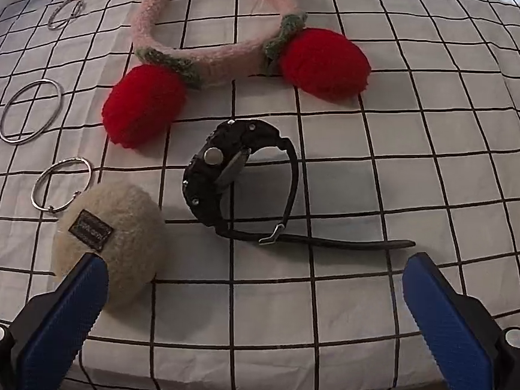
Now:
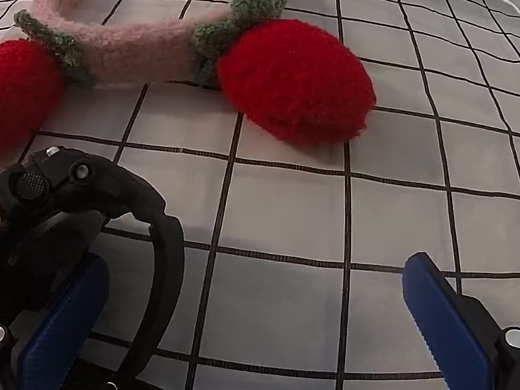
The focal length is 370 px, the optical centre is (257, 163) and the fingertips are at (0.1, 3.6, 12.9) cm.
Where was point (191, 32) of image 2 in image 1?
[261, 46]
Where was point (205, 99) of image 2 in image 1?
[272, 82]
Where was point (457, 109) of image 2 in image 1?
[423, 62]
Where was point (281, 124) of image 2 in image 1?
[324, 91]
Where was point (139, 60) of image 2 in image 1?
[231, 67]
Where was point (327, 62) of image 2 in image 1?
[344, 51]
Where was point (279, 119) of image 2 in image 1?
[323, 88]
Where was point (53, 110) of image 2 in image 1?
[181, 105]
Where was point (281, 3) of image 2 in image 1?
[305, 17]
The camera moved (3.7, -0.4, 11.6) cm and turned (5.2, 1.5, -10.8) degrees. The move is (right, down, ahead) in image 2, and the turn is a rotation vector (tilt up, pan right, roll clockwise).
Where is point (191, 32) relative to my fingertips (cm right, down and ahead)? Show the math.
In image 1: (261, 46)
Lens distortion: small
Corrected for the turn = (261, 46) rotated by (-5.2, -1.5, 10.8) degrees = (270, 84)
Parallax in x = 270 - 191 = 79 px
Pixels from centre = 270 - 257 = 13 px
Depth = (focal length · move right - pixels from centre · move ahead) / parallax = (370 · 3.7 - 13 · 11.6) / 79 = (1369 - 150.8) / 79 = 1218.2 / 79 = 15.4 cm
Right of the camera ≈ -2.9 cm
Down from the camera ≈ -5.8 cm
From the fingertips = (right, down, depth) - fingertips = (-2.9, -5.8, 15.4) - (0.1, 3.6, 12.9) = (-3.0, -9.4, 2.5) cm
If I closed now, would that point be between the fingertips? no
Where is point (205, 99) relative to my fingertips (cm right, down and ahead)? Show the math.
In image 1: (272, 82)
Lens distortion: small
Corrected for the turn = (272, 82) rotated by (-5.2, -1.5, 10.8) degrees = (274, 120)
Parallax in x = 274 - 205 = 69 px
Pixels from centre = 274 - 257 = 17 px
Depth = (focal length · move right - pixels from centre · move ahead) / parallax = (370 · 3.7 - 17 · 11.6) / 69 = (1369 - 197.2) / 69 = 1171.8 / 69 = 17.0 cm
Right of the camera = (x - centre x) · depth / focal length = (205 - 257) · 17.0 / 370 = -2.4 cm
Down from the camera = (y - centre y) · depth / focal length = (99 - 163) · 17.0 / 370 = -2.9 cm
From the fingertips = (right, down, depth) - fingertips = (-2.4, -2.9, 17.0) - (0.1, 3.6, 12.9) = (-2.5, -6.5, 4.1) cm
If I closed now, would that point be between the fingertips? no
